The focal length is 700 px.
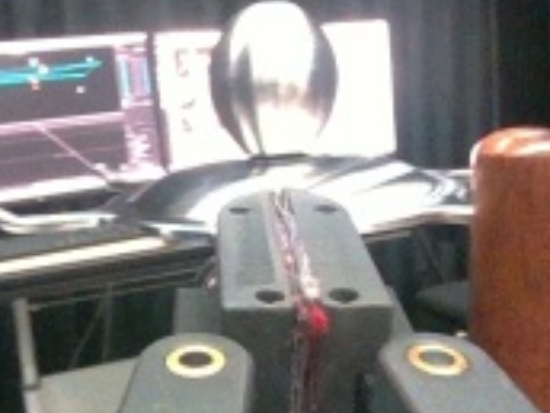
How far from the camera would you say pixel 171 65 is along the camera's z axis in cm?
165.7

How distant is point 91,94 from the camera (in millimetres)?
1576

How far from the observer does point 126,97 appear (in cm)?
161.5

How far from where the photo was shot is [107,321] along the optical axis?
200.1 centimetres

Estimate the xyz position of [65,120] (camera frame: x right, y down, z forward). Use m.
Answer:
(-0.479, -0.197, 1.554)

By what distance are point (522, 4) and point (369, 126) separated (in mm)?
492

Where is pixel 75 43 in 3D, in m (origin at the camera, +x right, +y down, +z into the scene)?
(-0.455, -0.370, 1.552)

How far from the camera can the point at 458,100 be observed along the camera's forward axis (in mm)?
2534

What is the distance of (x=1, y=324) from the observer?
2010 millimetres

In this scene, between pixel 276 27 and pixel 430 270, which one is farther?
pixel 430 270

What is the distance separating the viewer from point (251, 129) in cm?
16.3

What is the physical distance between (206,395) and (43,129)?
61.61 inches

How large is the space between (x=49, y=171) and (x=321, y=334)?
155.7 centimetres

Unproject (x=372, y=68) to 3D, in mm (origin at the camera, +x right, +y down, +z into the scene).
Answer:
(251, -361, 1874)

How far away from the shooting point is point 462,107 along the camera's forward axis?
2.55 meters

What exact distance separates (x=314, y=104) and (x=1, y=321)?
2.06 meters

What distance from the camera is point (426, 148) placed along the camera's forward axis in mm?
2495

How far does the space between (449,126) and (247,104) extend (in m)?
2.46
